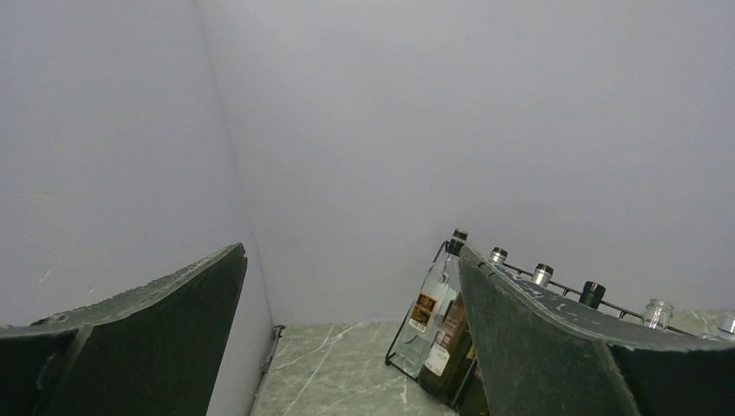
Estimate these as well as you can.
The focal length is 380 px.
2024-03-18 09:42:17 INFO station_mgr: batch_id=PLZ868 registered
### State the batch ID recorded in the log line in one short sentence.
The batch ID recorded is PLZ868.

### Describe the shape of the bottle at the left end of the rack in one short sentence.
It is roughly cylindrical, with a narrower neck at the top.

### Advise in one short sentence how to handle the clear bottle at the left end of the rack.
Grip it gently but firmly around the body and lift it clear of the rack without knocking its neighbours, as glass can break.

### Find the distance between the back wall at 433,129 and the camera.
0.722 m from the camera.

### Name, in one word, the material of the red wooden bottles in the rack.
Glass, and they aren't red.

